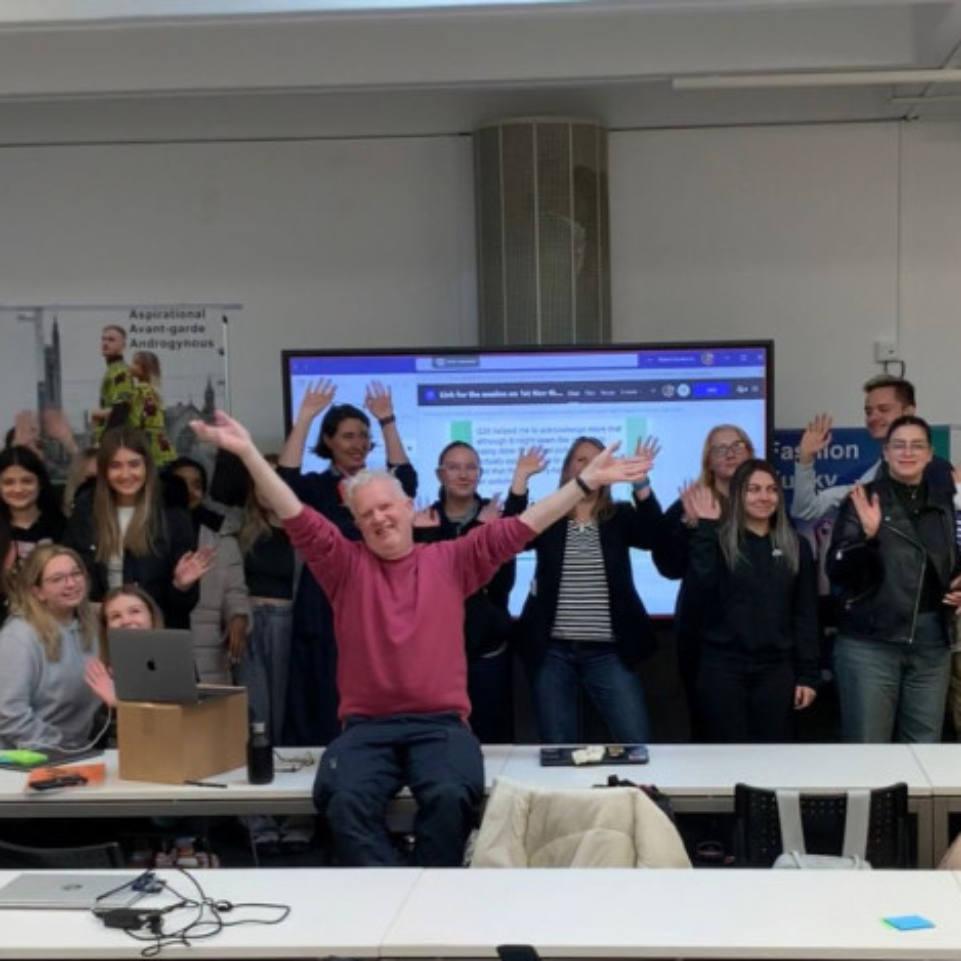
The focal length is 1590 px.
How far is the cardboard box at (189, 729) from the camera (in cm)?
479.7
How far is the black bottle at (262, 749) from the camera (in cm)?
475.0
